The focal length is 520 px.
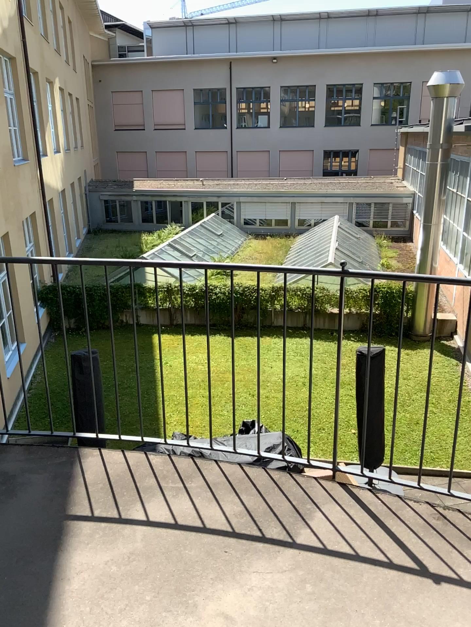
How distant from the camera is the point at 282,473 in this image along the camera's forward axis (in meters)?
2.50

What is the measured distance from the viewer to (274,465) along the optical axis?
2539 mm

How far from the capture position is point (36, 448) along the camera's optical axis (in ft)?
9.03

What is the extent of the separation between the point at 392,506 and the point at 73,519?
1.37m

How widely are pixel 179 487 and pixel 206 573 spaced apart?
1.70 feet

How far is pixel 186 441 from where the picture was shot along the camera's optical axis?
2764 millimetres

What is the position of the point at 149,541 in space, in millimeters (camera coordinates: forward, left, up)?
(2117, 344, -952)

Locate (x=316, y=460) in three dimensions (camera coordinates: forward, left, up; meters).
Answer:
(2.56, -0.40, -0.76)

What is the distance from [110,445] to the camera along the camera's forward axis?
2.74 metres

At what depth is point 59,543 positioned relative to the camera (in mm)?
2105

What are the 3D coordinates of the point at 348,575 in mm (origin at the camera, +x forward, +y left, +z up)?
(1938, -422, -999)

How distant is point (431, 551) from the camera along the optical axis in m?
2.02

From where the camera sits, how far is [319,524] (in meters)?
2.18

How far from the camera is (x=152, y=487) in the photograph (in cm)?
243
